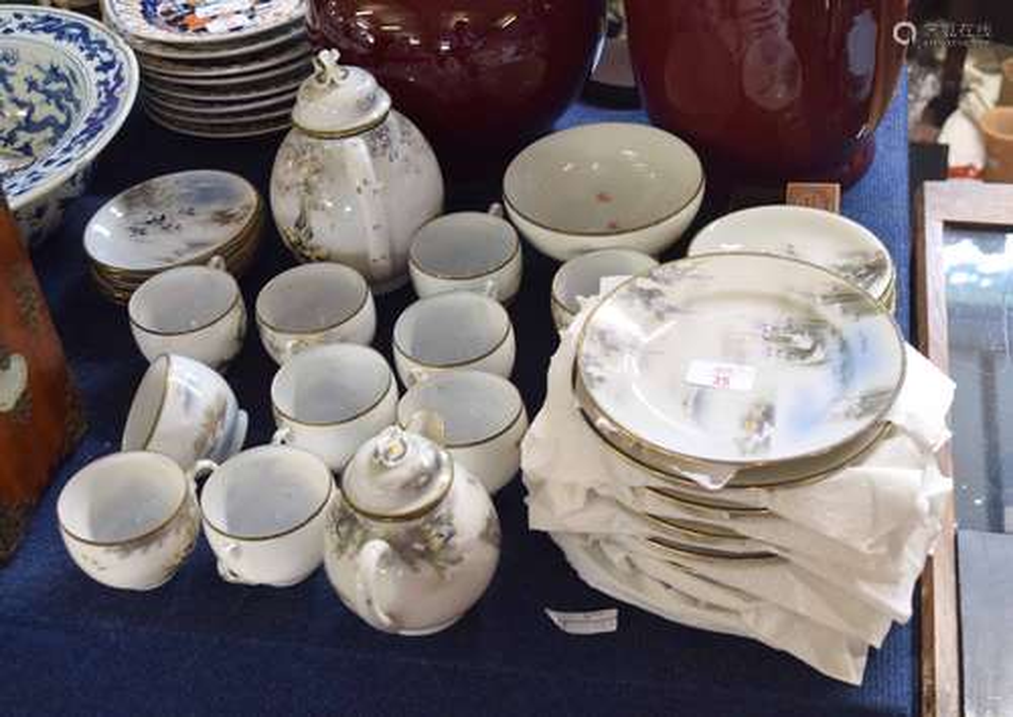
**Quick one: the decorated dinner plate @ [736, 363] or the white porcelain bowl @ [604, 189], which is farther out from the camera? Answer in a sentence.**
The white porcelain bowl, it's more distant.

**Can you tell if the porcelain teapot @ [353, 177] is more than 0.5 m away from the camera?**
Yes.

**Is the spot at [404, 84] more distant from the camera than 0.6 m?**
Yes.

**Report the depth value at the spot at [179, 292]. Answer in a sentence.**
The spot at [179, 292] sits about 1.31 m away.

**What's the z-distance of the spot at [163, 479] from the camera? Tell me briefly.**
1.16 m or so.

